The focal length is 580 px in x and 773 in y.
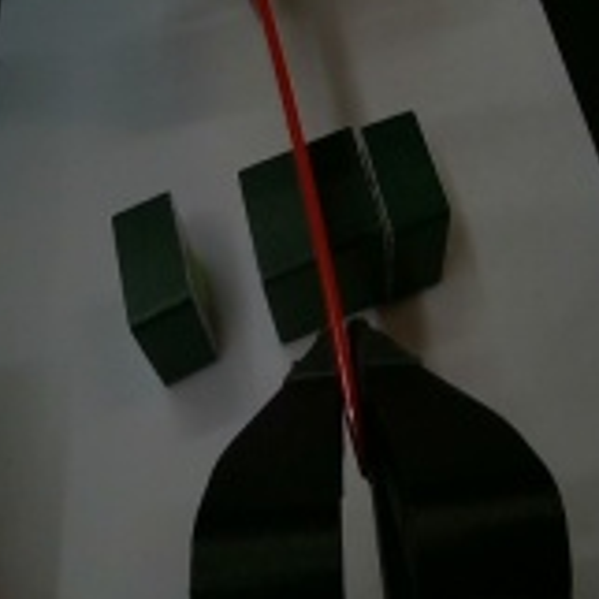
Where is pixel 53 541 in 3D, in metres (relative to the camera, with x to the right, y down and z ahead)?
(-0.070, 0.052, 0.170)

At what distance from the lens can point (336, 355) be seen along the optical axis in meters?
0.116

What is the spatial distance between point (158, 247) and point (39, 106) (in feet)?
0.351

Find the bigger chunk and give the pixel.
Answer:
(355, 202)

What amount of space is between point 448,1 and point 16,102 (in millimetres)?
178

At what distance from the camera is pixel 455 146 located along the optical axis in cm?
20.0

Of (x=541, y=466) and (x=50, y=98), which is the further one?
(x=50, y=98)

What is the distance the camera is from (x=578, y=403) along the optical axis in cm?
16.3

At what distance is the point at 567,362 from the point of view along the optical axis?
16.7 cm

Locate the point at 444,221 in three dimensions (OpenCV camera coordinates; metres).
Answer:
(0.040, -0.016, 0.157)

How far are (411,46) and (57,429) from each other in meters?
0.162

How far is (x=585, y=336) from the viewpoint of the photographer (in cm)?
16.9

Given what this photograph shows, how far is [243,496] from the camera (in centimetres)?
7.9

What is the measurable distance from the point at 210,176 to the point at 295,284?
0.216 ft

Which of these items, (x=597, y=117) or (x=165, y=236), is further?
(x=597, y=117)

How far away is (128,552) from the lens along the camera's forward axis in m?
0.166

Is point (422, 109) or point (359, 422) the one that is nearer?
point (359, 422)

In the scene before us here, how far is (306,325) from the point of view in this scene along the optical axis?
17.6 centimetres
